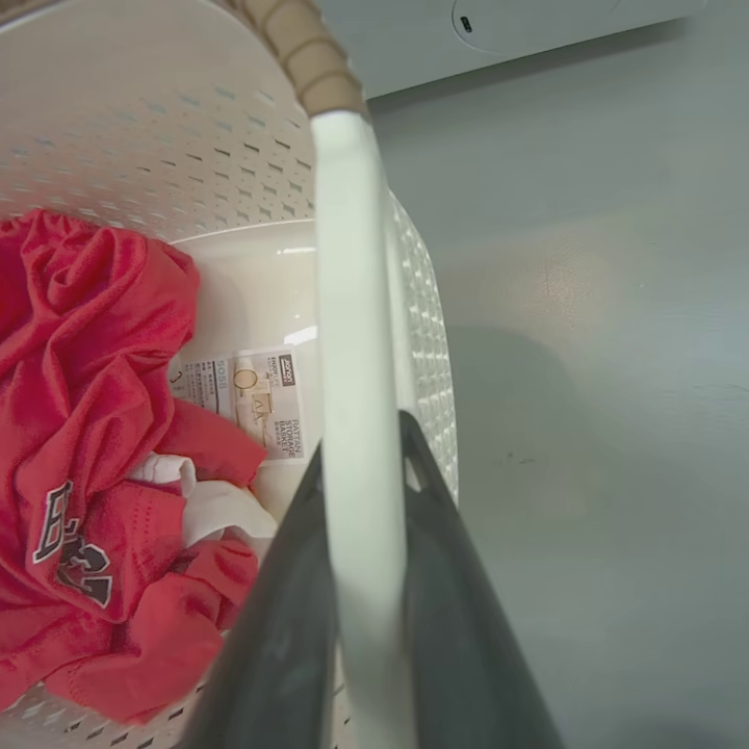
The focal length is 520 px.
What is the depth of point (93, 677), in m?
0.201
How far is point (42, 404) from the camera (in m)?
0.212
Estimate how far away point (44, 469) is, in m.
0.201
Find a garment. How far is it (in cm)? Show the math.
Location: (43, 326)
Endpoints: (71, 699), (77, 219)
Span in the image = √((77 − 71)² + (699 − 219)²) = 480 px
Actual span ≈ 19.9 cm
Distance = focal length × actual span / span in the image = 520 × 19.9 / 480 = 21.6 cm
